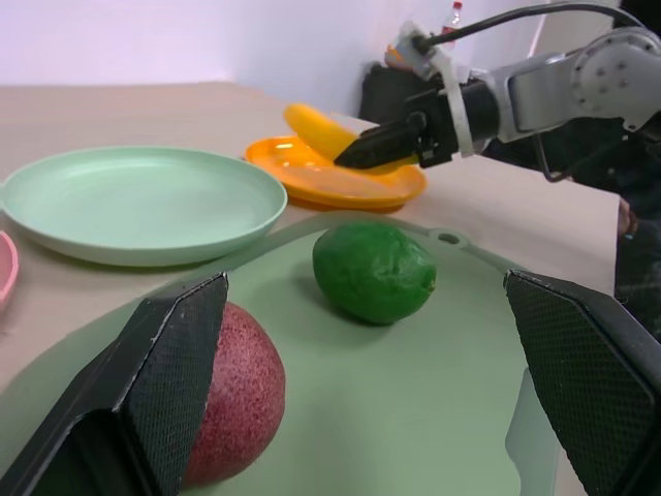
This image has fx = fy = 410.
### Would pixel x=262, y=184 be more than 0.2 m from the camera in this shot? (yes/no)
yes

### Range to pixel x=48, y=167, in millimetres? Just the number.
317

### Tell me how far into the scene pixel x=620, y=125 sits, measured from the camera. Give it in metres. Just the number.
0.286

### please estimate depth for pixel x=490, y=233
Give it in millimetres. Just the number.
385

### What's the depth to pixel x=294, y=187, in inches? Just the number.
14.4

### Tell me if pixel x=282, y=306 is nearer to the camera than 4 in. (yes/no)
no

